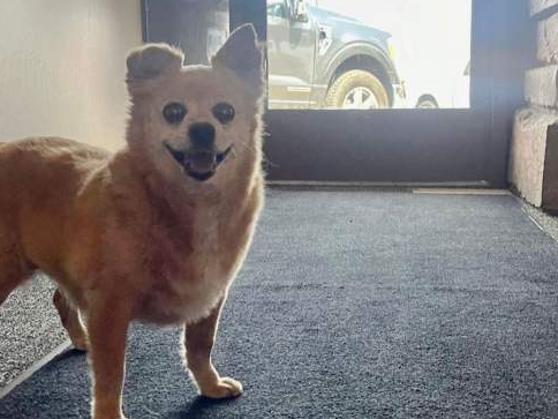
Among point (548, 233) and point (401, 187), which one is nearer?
point (548, 233)

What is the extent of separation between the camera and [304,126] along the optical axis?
4.56 m

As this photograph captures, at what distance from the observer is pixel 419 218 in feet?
11.4

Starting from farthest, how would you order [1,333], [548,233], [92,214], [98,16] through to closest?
1. [98,16]
2. [548,233]
3. [1,333]
4. [92,214]

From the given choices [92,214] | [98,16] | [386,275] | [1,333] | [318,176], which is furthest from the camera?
[318,176]

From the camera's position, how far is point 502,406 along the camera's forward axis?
1392 millimetres

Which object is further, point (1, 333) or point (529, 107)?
point (529, 107)

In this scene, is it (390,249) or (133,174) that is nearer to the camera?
(133,174)

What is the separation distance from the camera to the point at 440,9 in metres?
4.51

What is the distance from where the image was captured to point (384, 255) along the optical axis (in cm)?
274

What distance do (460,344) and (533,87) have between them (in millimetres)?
2631

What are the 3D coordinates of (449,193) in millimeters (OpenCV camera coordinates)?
(975, -93, 4203)

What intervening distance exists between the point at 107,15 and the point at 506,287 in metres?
2.73

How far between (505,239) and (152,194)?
6.41 feet

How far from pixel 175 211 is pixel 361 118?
130 inches

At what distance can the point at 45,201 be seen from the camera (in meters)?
1.49

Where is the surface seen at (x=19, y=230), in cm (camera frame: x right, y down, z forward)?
(-53, 4, 154)

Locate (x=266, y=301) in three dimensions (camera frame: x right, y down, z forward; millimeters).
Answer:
(-35, 267, 2146)

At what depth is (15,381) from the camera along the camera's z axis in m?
1.57

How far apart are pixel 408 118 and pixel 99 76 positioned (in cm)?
182

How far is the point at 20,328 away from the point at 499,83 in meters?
3.25

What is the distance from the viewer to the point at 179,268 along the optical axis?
135 centimetres

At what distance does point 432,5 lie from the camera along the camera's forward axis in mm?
4540
